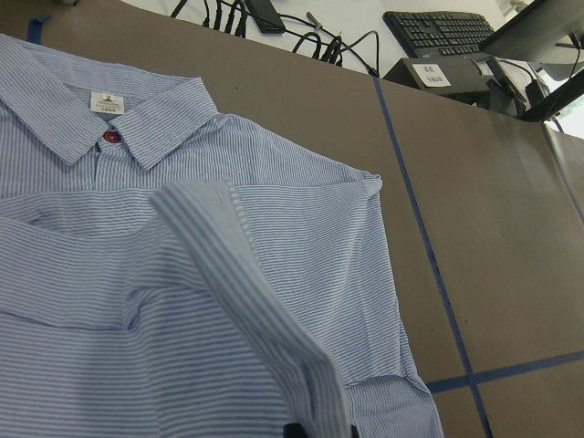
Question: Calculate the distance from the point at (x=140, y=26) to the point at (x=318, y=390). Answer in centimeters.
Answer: 39.9 centimeters

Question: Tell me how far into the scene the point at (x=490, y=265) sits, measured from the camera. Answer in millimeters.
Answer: 529 millimeters

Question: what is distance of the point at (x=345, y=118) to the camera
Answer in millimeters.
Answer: 517 millimeters

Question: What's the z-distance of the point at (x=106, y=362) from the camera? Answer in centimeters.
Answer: 27.1 centimeters

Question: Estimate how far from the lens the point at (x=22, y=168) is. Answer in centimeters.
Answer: 30.2 centimeters

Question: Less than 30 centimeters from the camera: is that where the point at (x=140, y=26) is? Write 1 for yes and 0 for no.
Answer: 0

